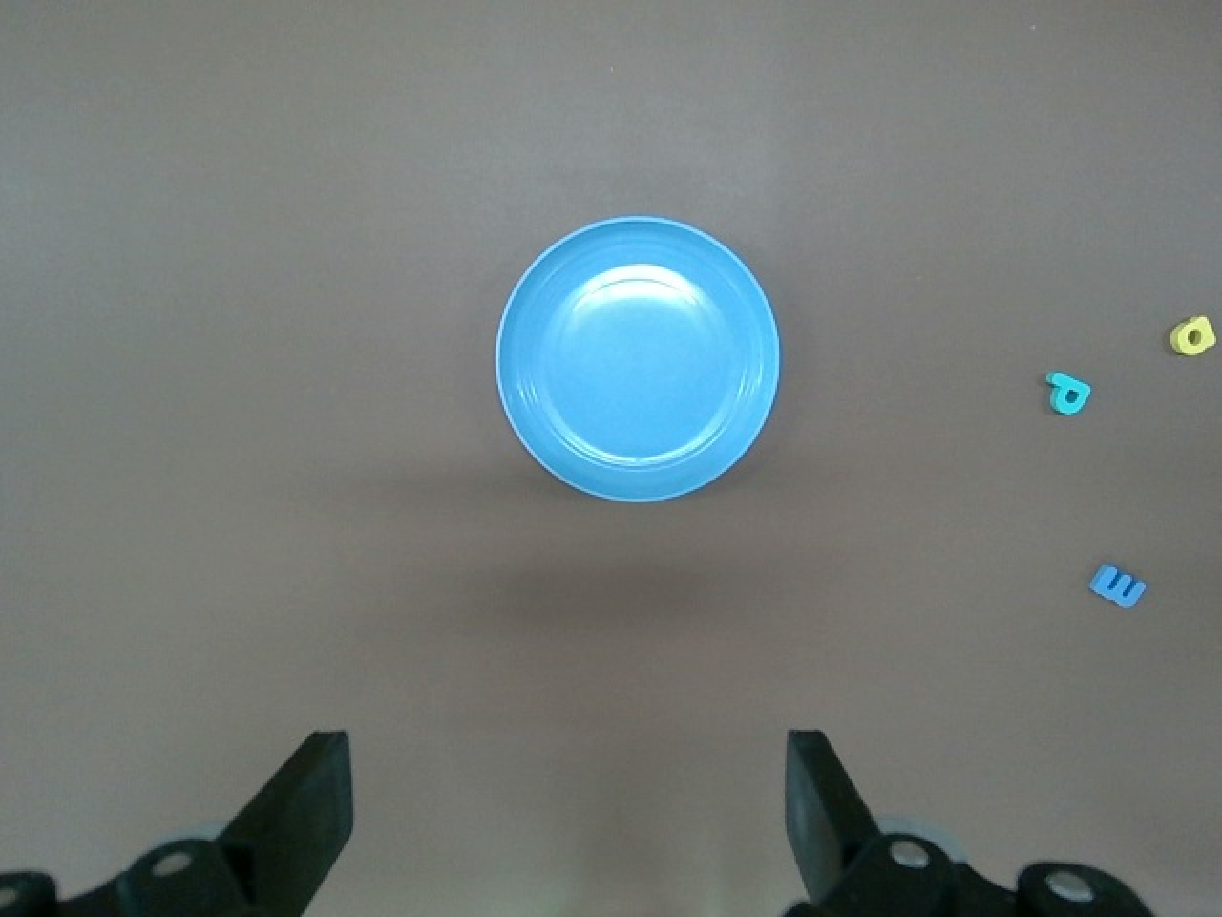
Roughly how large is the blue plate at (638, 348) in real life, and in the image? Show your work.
Actual size: about 19.7 cm
Edge pixels: (637, 216), (637, 501)
Size in pixels = 501 - 216 = 285 px
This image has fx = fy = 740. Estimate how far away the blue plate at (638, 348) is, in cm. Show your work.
Distance = focal length * actual size / size in pixels = 740 * 19.7 / 285 = 51.2 cm
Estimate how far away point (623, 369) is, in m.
0.533
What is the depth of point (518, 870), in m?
0.620
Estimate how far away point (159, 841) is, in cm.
60.4
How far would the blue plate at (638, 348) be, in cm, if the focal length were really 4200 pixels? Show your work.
Distance = focal length * actual size / size in pixels = 4200 * 19.7 / 285 = 290.3 cm
